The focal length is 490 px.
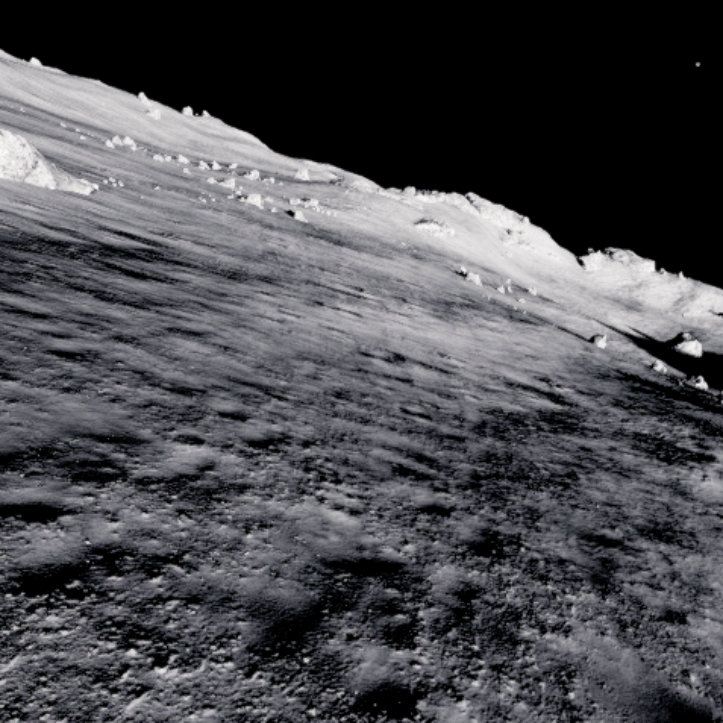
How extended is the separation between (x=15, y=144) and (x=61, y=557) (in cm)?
2672

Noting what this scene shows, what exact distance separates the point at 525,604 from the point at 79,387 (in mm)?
7744

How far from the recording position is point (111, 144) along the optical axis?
61701 mm

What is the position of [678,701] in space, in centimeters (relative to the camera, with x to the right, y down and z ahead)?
(392, 418, 588)

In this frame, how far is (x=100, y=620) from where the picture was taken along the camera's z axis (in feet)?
14.4

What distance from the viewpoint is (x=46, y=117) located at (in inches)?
2673

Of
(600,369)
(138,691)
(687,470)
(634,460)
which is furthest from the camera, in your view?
(600,369)

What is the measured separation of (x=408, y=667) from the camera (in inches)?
198

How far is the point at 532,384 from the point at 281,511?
17749 mm

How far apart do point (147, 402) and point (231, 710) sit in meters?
5.74

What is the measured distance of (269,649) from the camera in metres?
4.68

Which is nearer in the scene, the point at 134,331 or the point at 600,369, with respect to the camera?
the point at 134,331

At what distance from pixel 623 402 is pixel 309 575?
931 inches

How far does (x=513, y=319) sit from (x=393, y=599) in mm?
38477

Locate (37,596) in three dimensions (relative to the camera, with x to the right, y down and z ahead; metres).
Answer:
(-2.80, 2.04, 4.43)

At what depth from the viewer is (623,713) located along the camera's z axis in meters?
5.38

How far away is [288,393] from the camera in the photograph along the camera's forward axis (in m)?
11.4

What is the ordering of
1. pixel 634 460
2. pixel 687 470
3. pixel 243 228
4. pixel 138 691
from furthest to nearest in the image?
pixel 243 228 → pixel 687 470 → pixel 634 460 → pixel 138 691

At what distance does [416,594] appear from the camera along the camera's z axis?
620cm

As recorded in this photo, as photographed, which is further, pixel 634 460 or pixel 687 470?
pixel 687 470

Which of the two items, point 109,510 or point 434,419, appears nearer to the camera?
point 109,510

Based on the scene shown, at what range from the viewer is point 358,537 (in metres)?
6.99

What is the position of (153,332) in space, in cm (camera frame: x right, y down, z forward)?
(-503, -72, 1212)
